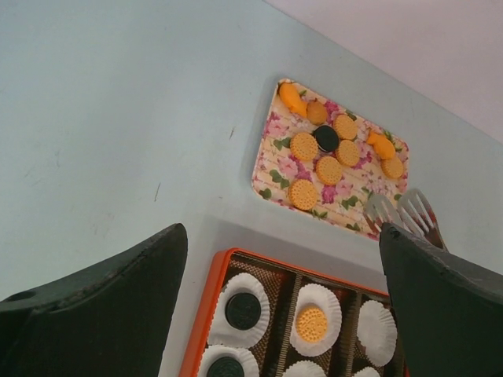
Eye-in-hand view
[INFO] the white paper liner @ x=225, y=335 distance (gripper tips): 33 cm
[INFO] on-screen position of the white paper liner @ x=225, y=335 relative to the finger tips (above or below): below
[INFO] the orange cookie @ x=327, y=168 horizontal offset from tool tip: right: 7 cm
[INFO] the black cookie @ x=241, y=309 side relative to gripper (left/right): left
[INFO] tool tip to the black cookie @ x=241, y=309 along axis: 8 cm
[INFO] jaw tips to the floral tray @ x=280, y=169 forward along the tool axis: 28 cm
